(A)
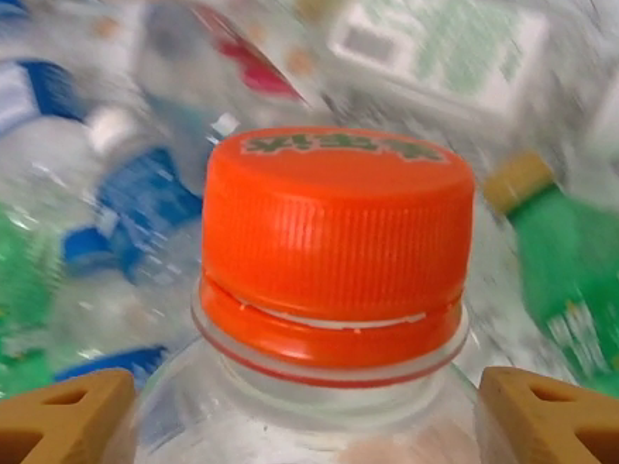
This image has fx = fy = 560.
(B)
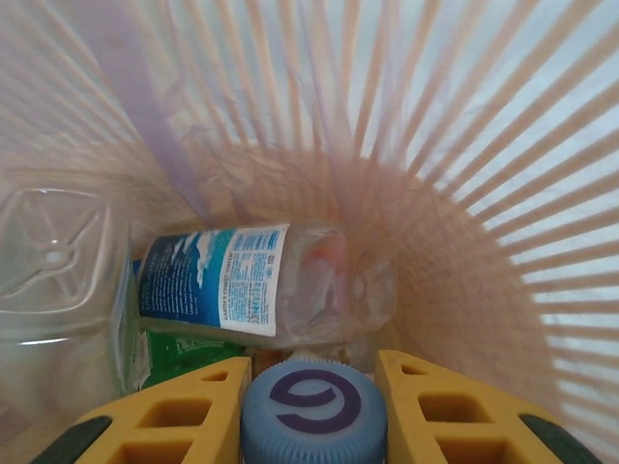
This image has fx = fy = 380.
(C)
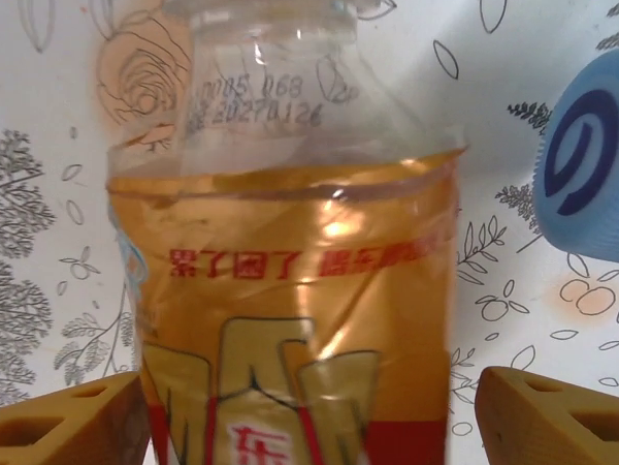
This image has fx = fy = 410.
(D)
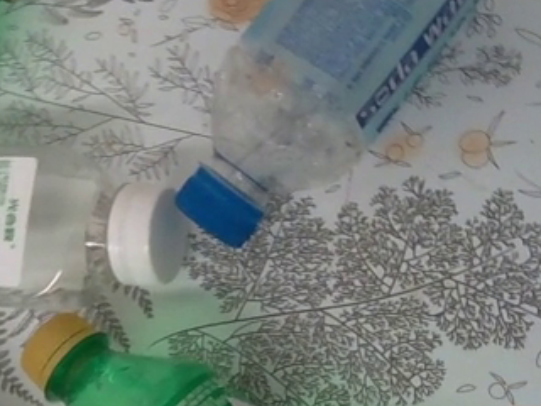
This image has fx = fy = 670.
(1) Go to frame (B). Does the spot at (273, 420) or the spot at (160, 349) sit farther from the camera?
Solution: spot at (160, 349)
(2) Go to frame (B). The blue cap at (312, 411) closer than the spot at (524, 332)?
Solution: yes
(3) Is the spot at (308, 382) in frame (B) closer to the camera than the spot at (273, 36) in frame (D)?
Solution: yes
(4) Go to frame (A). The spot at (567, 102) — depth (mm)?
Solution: 282
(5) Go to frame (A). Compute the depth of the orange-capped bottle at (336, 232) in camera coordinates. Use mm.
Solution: 64
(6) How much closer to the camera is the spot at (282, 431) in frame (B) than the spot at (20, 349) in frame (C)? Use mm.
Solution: 75
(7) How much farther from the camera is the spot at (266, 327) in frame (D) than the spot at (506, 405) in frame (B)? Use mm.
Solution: 203
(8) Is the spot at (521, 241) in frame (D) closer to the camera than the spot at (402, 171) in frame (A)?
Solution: no
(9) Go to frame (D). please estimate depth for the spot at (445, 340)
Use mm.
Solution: 252
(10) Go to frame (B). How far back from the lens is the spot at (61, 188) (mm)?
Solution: 122
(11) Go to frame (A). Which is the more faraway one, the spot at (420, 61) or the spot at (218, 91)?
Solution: spot at (420, 61)
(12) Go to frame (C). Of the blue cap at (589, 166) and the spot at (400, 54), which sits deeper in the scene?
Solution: spot at (400, 54)
